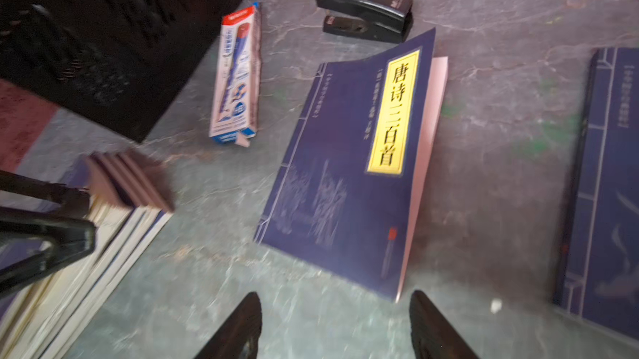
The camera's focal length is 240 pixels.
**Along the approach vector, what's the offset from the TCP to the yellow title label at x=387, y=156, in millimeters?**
The yellow title label at x=387, y=156: 113 millimeters.

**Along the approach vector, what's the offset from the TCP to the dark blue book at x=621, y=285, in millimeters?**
The dark blue book at x=621, y=285: 35 millimeters.

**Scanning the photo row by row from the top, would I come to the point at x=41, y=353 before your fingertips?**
No.

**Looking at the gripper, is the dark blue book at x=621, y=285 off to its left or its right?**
Right for the dark blue book at x=621, y=285.

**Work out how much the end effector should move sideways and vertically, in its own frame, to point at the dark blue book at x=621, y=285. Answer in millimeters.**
The alignment correction needed for the dark blue book at x=621, y=285 in gripper coordinates is 163 millimeters right and 29 millimeters down.

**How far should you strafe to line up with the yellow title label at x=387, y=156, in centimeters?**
For the yellow title label at x=387, y=156: 4.1 centimeters right.

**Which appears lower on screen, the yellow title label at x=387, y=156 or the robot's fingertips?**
In the frame, the robot's fingertips appear lower than the yellow title label at x=387, y=156.

